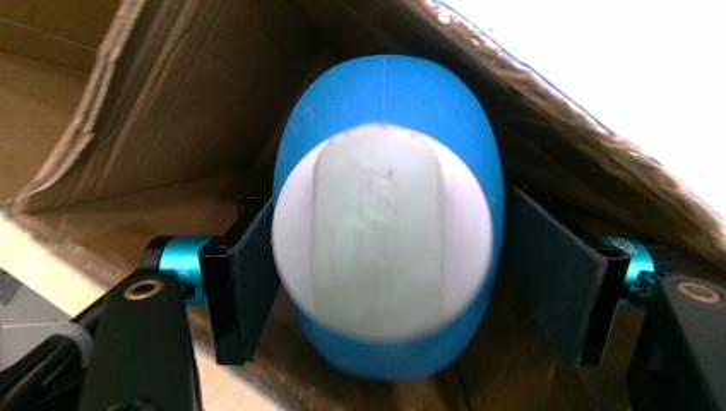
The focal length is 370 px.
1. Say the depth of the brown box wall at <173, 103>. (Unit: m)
0.116
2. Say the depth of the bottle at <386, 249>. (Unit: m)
0.071
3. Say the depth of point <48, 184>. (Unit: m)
0.091
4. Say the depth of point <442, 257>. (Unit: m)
0.071
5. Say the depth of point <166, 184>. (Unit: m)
0.146
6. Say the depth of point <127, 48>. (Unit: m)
0.085
